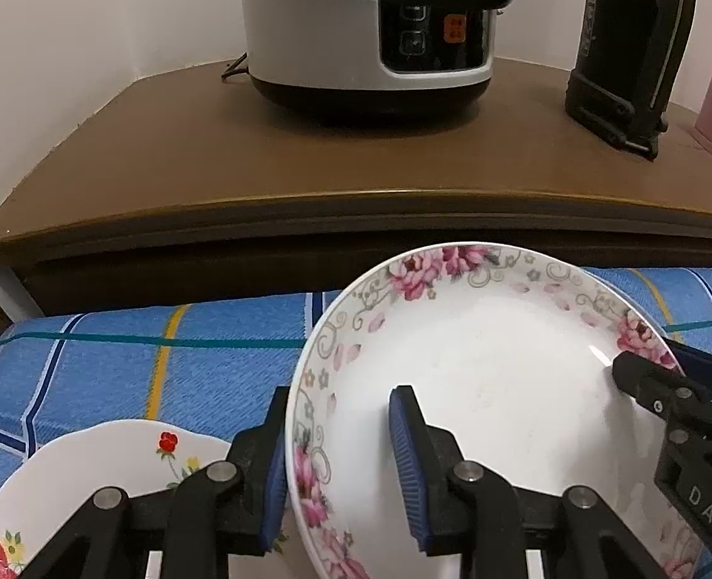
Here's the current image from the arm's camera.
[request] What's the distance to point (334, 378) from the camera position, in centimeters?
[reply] Its depth is about 13 cm.
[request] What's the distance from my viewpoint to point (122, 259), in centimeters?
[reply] Roughly 23 cm from the viewpoint.
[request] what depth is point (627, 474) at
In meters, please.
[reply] It's about 0.12 m away.
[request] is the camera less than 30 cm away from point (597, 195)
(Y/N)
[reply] Y
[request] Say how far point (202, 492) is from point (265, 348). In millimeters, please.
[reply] Roughly 122 mm.
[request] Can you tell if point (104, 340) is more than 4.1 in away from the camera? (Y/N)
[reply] Y
